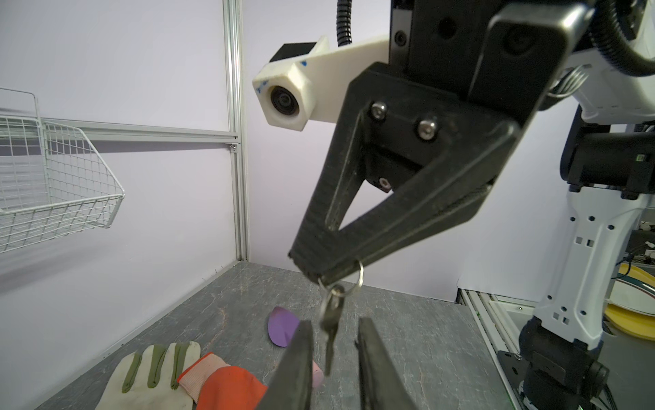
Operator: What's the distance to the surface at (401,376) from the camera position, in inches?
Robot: about 16.3in
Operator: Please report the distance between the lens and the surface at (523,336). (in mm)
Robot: about 350mm
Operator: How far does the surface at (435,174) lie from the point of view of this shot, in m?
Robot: about 0.074m
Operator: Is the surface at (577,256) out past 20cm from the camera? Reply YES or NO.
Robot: YES
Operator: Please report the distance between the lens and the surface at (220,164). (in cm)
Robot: about 72.1cm
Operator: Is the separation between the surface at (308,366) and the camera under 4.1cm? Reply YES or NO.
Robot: NO
